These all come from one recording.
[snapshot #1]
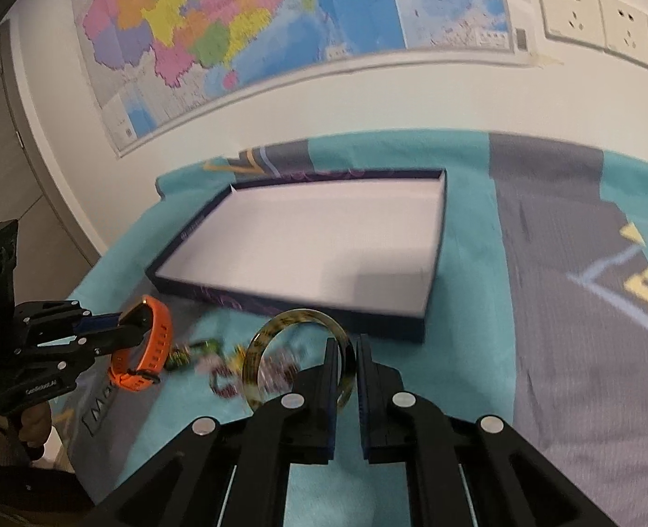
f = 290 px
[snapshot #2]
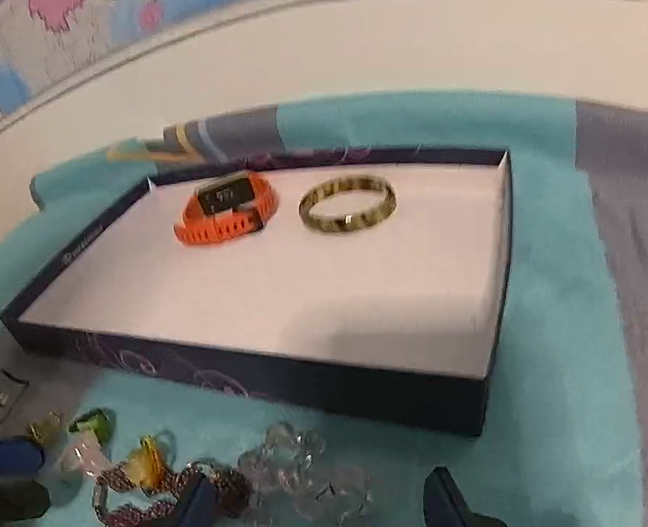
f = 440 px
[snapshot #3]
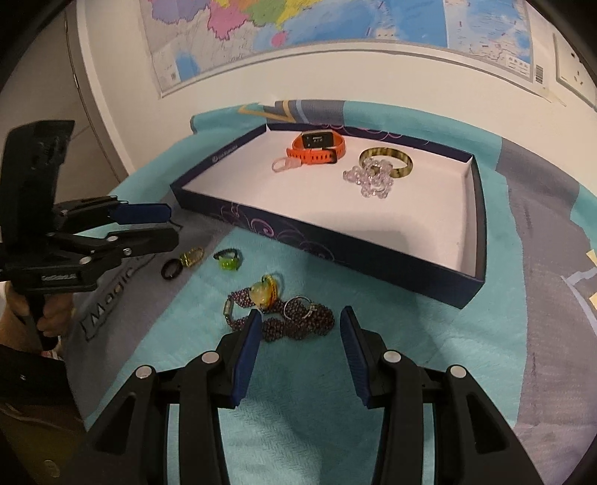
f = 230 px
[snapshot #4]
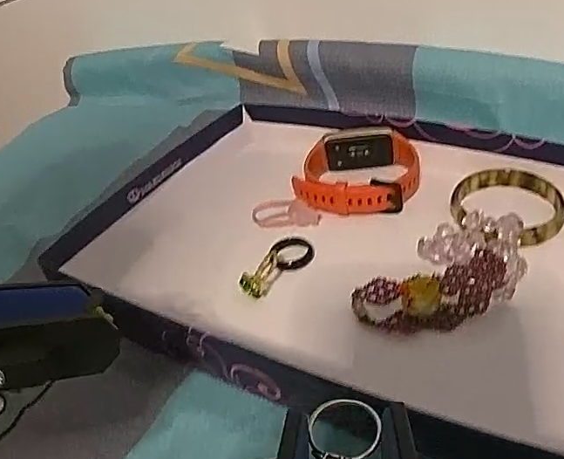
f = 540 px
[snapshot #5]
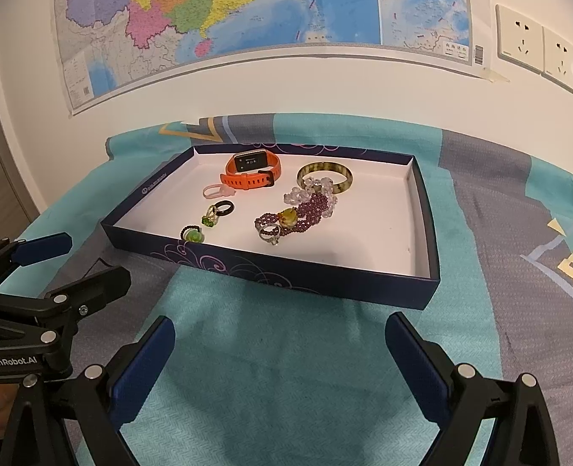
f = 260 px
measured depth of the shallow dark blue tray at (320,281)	0.162 m
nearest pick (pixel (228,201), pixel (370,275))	Pixel (370,275)
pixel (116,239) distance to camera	0.220 m
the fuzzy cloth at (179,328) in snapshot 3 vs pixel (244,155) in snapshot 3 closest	The fuzzy cloth at (179,328) in snapshot 3
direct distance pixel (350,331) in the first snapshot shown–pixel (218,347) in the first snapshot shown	0.108 m
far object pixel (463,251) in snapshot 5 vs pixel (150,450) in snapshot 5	Pixel (463,251) in snapshot 5
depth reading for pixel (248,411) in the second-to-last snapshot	0.197 m
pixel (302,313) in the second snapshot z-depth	0.212 m
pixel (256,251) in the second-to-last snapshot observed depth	0.275 m
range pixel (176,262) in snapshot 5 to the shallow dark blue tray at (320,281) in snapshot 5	0.123 m
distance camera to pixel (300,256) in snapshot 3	0.166 m
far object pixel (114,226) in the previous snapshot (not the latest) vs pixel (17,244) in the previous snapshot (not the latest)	Pixel (17,244) in the previous snapshot (not the latest)
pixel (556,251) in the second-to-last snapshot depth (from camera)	0.232 m
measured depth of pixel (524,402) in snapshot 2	0.145 m
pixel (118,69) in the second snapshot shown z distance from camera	0.432 m
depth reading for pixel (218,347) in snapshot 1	0.210 m
